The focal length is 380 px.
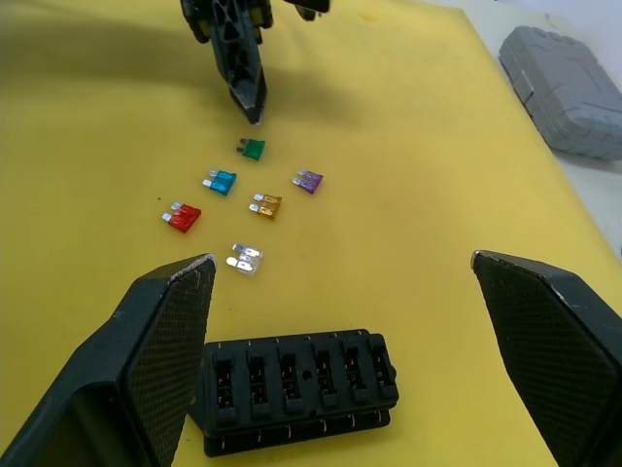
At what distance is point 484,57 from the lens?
1.514 feet

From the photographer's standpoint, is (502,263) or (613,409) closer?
(613,409)

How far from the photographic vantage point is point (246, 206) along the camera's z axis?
254 mm

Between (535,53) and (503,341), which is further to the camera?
(535,53)

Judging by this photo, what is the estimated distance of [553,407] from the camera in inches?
2.79

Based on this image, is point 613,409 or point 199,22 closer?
point 613,409

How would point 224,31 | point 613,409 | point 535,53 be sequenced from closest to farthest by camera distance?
1. point 613,409
2. point 224,31
3. point 535,53

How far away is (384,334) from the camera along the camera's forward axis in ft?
0.724

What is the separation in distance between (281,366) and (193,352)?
0.100 metres

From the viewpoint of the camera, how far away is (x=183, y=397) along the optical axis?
79mm

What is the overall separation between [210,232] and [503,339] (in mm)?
183

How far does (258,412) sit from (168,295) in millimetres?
108

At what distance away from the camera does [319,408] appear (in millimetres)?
170

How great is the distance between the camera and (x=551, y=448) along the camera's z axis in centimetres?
7.2

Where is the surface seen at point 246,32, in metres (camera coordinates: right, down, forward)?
(-0.043, -0.134, 0.264)

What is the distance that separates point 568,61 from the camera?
1.581ft

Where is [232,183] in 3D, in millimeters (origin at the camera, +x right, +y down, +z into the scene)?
(-52, -29, 260)

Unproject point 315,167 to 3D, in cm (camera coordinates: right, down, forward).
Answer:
(0.5, -4.3, 28.4)

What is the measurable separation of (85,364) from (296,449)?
15.2 centimetres

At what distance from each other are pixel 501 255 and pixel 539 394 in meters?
0.033

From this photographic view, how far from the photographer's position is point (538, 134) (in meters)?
0.405

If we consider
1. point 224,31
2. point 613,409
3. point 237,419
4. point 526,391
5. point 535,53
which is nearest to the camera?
point 613,409
